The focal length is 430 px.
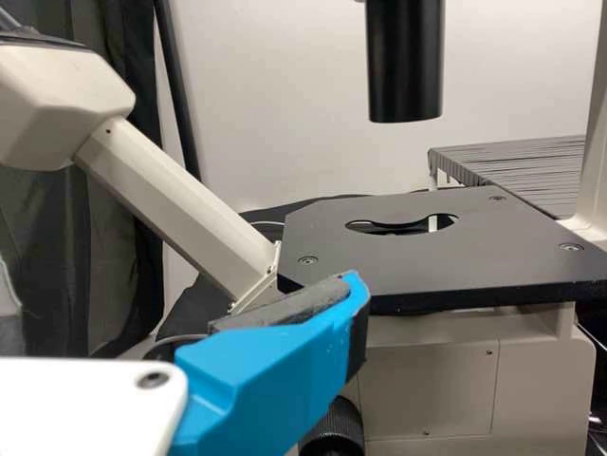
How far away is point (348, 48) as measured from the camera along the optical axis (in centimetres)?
105.8

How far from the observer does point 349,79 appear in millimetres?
1079

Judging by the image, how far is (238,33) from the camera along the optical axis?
1.058 metres
